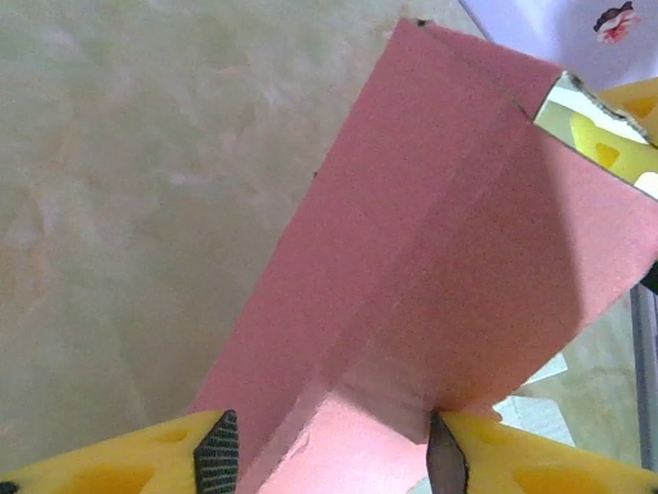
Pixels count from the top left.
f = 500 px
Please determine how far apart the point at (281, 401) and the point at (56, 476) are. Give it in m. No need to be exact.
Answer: Somewhere around 0.04 m.
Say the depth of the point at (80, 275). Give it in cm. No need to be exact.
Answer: I'd estimate 15 cm.
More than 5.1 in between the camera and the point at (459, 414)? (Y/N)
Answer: N.
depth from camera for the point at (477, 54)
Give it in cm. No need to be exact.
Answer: Roughly 8 cm from the viewpoint.
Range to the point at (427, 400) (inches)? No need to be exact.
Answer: About 4 in from the camera.
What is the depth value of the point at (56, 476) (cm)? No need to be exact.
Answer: That's 7 cm.
